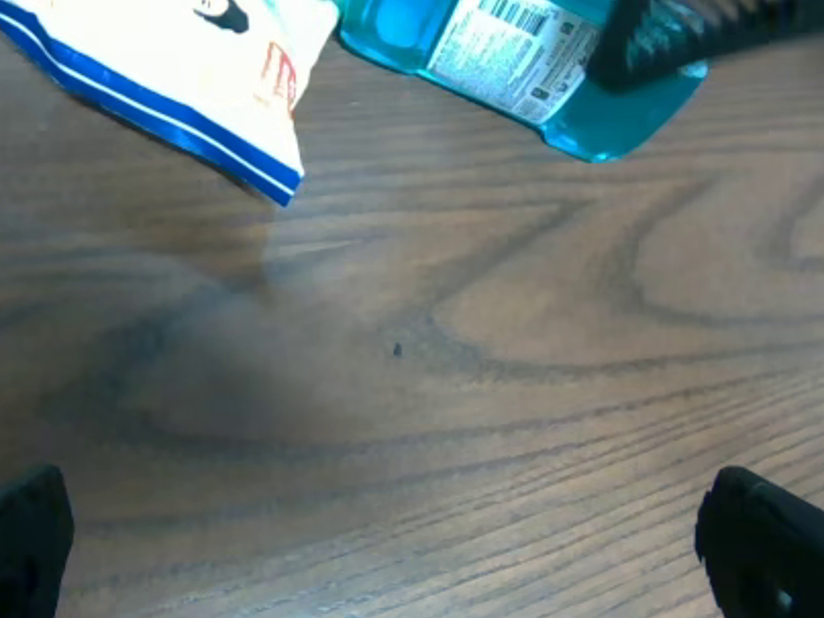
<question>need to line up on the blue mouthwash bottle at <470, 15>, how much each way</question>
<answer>3 centimetres to the right and 5 centimetres up</answer>
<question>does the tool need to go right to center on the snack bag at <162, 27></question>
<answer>No</answer>
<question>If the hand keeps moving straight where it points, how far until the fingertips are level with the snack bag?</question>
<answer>13 centimetres</answer>
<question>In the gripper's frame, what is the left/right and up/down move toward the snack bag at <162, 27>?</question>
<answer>6 centimetres to the left and 5 centimetres up</answer>
